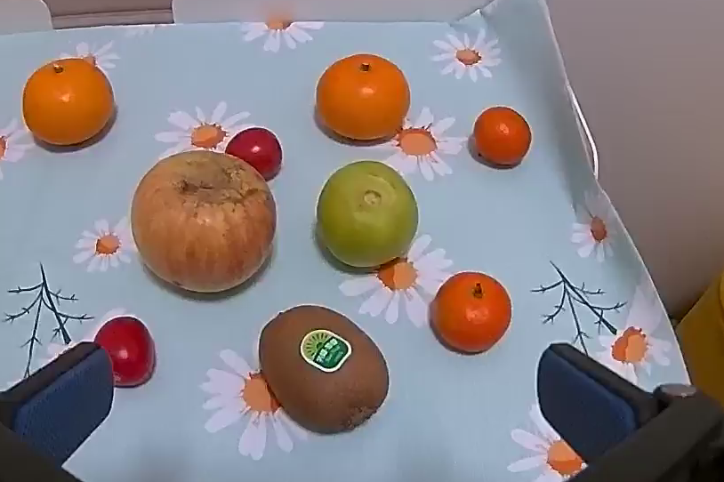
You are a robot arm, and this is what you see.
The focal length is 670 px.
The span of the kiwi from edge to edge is 5 centimetres.
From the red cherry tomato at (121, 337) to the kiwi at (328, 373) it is 10 centimetres.
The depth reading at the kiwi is 27 centimetres.
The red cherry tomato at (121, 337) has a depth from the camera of 30 centimetres.
